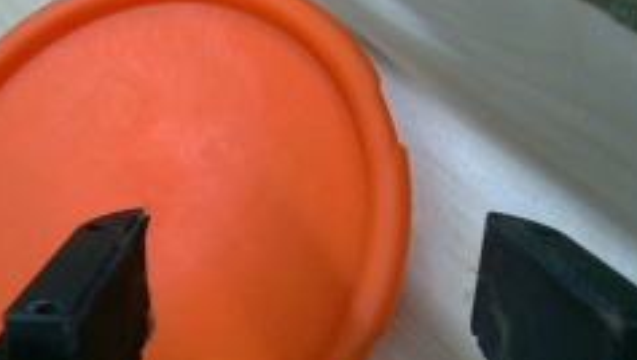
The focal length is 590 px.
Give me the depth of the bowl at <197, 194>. Around 15.1 cm
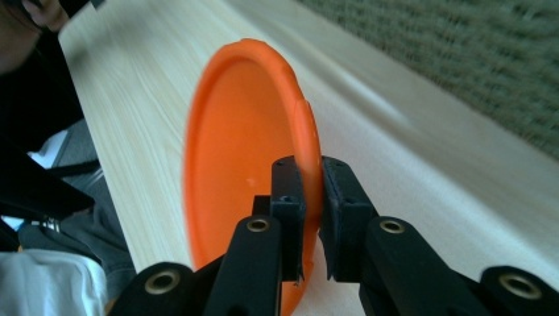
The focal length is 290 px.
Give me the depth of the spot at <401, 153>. Around 17.5 cm
